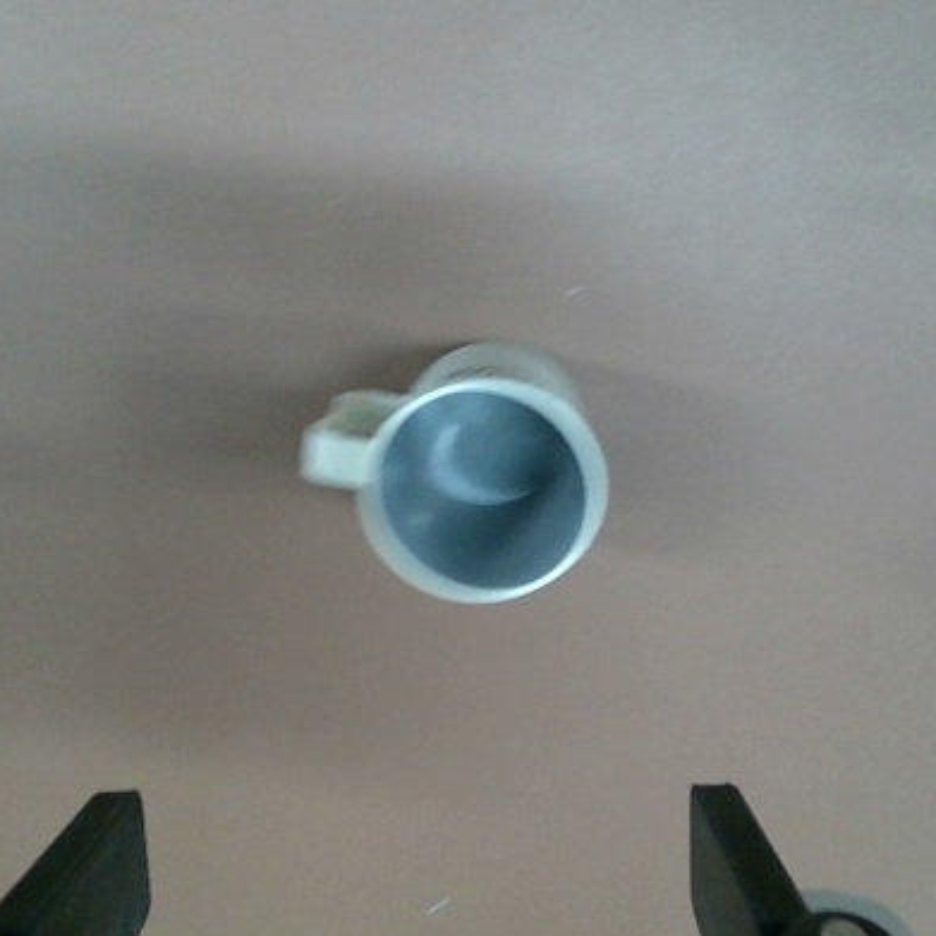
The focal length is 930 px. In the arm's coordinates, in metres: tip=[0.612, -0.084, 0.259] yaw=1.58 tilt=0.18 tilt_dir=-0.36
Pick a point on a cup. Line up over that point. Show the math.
Cup: at (472, 470)
Where the gripper would land: (490, 430)
Offset right in the image ≈ -0.008 m
Offset up in the image ≈ -0.019 m
Image right, in the arm's axes = (cos(yaw), sin(yaw)) = (cos(1.58), sin(1.58)) = (-0.009, 1.000)
Image up, in the arm's axes = (-sin(yaw), cos(yaw)) = (-1.000, -0.009)
Move = offset right · image right + offset up · image up = -0.008 · (-0.009, 1.000) + (-0.019) · (-1.000, -0.009) = (0.019, -0.008) m
Target = tip + move = (0.612, -0.084) + (0.019, -0.008) = (0.631, -0.092) m
Length of the move = √(0.019² + (-0.008)²) = 0.021 m
Lined up before the move (within 0.02 m)? 0.021 ≥ 0.02, so no
